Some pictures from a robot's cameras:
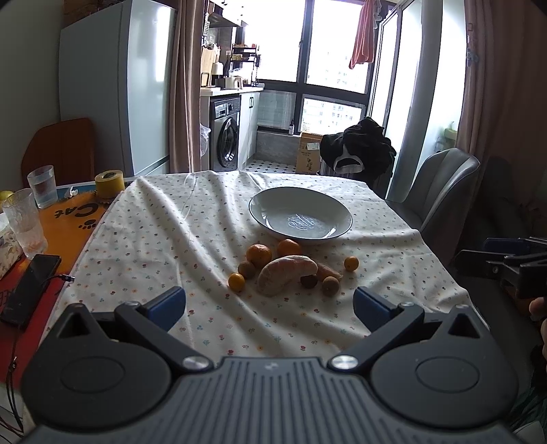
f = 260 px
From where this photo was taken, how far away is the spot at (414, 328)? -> That's 7.5cm.
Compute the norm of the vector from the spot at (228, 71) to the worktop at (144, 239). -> That's roughly 290.0cm.
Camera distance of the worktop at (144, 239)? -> Somewhere near 43.2cm.
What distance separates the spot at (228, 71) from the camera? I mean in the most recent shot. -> That's 261.0cm.
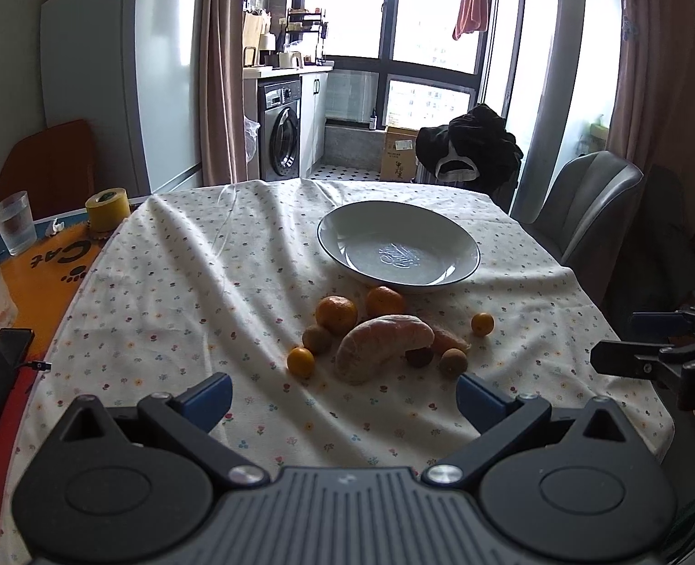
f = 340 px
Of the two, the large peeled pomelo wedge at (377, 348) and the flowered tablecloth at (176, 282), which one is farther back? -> It would be the flowered tablecloth.
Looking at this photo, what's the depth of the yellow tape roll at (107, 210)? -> It's roughly 45.6cm from the lens.
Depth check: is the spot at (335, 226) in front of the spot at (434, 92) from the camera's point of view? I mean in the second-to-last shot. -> Yes
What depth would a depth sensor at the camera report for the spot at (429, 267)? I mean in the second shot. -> 43.3cm.
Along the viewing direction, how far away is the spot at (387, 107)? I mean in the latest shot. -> Depth: 273.0cm.
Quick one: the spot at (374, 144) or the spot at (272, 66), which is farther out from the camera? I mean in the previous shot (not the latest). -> The spot at (272, 66).
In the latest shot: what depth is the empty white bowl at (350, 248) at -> I'd estimate 44.6cm.
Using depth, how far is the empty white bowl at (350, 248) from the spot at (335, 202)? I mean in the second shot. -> The distance is about 16.8cm.
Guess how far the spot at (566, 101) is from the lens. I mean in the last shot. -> Around 102.6cm.
